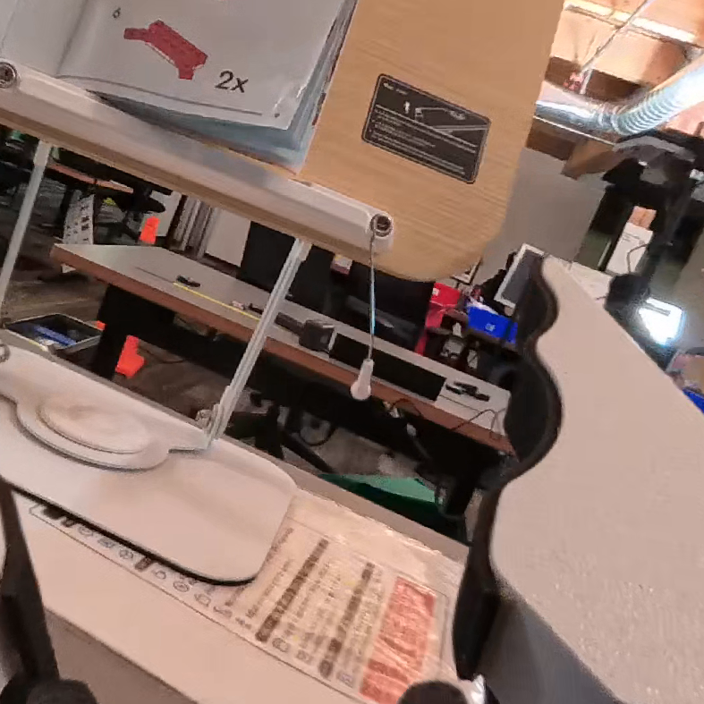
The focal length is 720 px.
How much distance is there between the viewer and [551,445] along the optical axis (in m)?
0.091

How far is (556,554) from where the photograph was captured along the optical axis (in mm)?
78

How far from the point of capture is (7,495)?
0.250 feet

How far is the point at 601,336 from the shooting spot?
111mm

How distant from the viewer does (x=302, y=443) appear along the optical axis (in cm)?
263.0

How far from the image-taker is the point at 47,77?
11.77 inches
